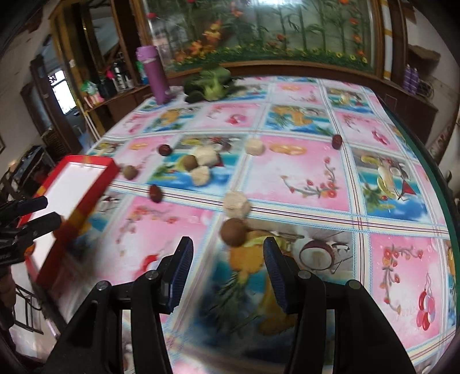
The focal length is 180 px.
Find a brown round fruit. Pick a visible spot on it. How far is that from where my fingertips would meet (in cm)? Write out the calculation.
Where the fingertips would meet: pixel (229, 243), depth ≈ 12.9 cm
Brown round fruit: pixel (233, 231), depth ≈ 14.5 cm
Forward = object depth − fingertip depth = 14.5 − 12.9 = 1.6 cm
Right of the fingertips ≈ 0.4 cm
Down from the fingertips ≈ -0.6 cm
Total distance = √(forward² + right² + down²) = √(1.6² + 0.4² + (-0.6)²) = 1.8 cm
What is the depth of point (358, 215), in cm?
15.0
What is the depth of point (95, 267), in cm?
15.6
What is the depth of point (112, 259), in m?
0.163
